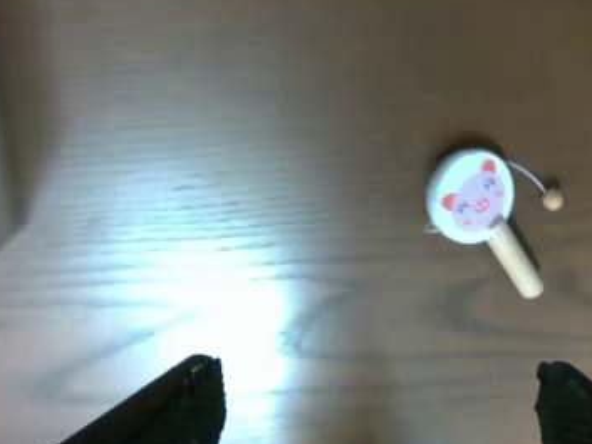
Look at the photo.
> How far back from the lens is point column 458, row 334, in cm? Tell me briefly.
The distance between the lens and point column 458, row 334 is 33.3 cm.
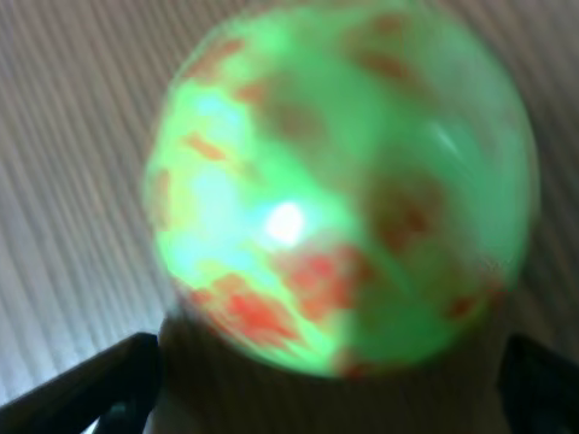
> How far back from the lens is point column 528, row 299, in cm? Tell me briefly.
The distance between the lens and point column 528, row 299 is 10.6 cm.
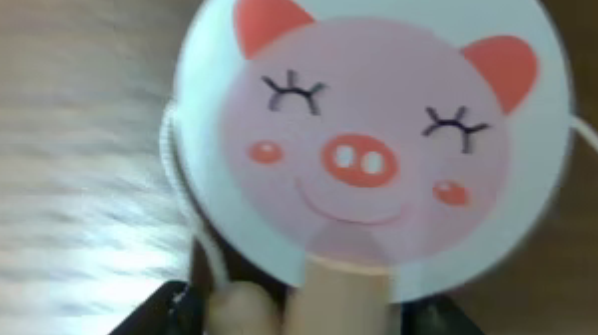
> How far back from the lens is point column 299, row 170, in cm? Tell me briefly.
The distance between the lens and point column 299, row 170 is 8.1 cm.
